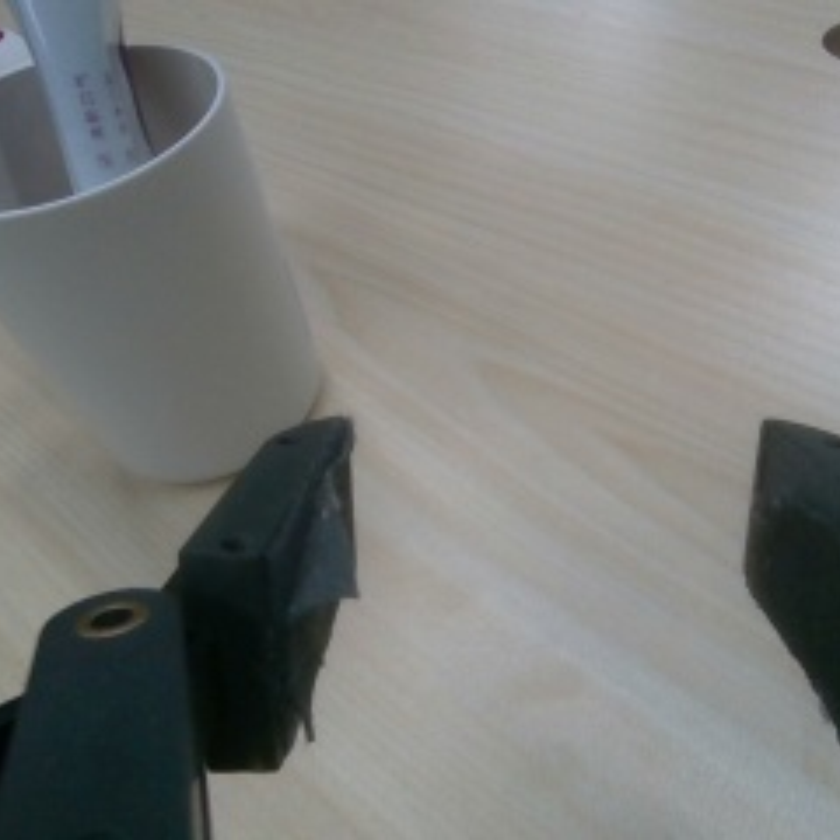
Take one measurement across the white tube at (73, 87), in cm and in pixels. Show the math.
True span ≈ 1.7 cm
Endpoints: (46, 97), (122, 71)
Span in the image = √((122 - 46)² + (97 - 71)²) = 80 px
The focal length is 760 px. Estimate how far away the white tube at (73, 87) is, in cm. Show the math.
Depth = focal length × true span / span in the image = 760 × 1.7 / 80 = 16.1 cm
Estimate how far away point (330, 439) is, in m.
0.096
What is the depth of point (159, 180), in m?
0.156
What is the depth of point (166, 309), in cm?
17.7
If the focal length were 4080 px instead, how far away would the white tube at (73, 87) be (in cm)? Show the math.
Depth = focal length × true span / span in the image = 4080 × 1.7 / 80 = 86.7 cm
